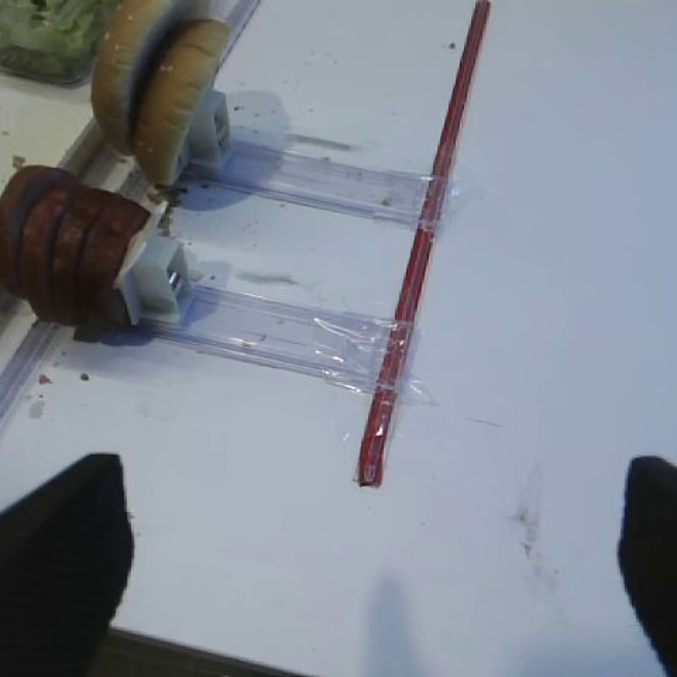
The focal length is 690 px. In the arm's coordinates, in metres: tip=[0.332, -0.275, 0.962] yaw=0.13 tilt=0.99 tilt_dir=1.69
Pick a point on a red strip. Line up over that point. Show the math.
Red strip: pixel (370, 471)
Going straight down, the gripper lands at: (359, 667)
Gap right in the image ≈ 0.004 m
Gap up in the image ≈ 0.076 m
Image right, in the arm's axes = (cos(yaw), sin(yaw)) = (cos(0.13), sin(0.13)) = (0.992, 0.130)
Image up, in the arm's axes = (-sin(yaw), cos(yaw)) = (-0.130, 0.992)
Move = gap right × image right + gap up × image up = 0.004 × (0.992, 0.130) + 0.076 × (-0.130, 0.992) = (-0.006, 0.076) m
Goal = tip + move = (0.332, -0.275) + (-0.006, 0.076) = (0.326, -0.199) m
Length of the move = √((-0.006)² + 0.076²) = 0.076 m
Lined up already (within 0.02 m)? 0.076 ≥ 0.02, so no
